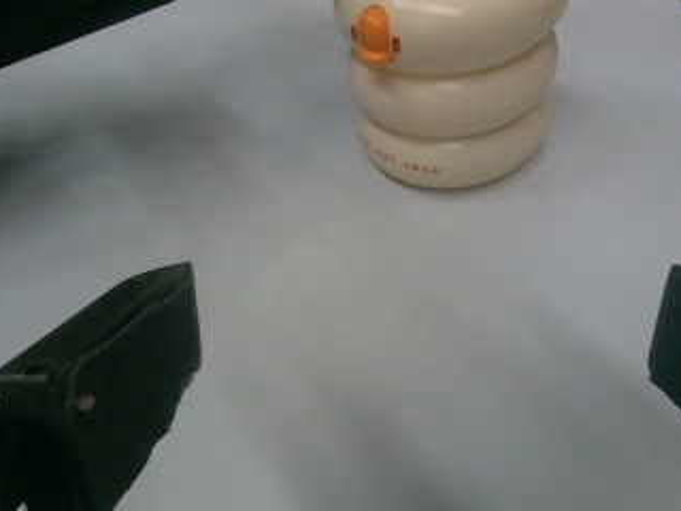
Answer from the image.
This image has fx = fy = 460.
Depth to the spot at (169, 28), please. (in centimeters) Roughly is fine.
44 cm
How far is the spot at (650, 209) from me, looking through this camera (centimeters)? Roughly is fine.
21 cm
Give me the depth of the spot at (284, 22). (in centimeters) Roughly is fine.
41 cm
From the camera, how far is the spot at (150, 475) (centimeters)? Roughly is fine.
17 cm
Is it the case that the spot at (645, 341) is closer to the camera than the spot at (435, 218)? Yes or no?
yes
What is the direct line distance between the spot at (284, 22) and the spot at (150, 475) (centimeters)? Roughly is fine.
37 cm
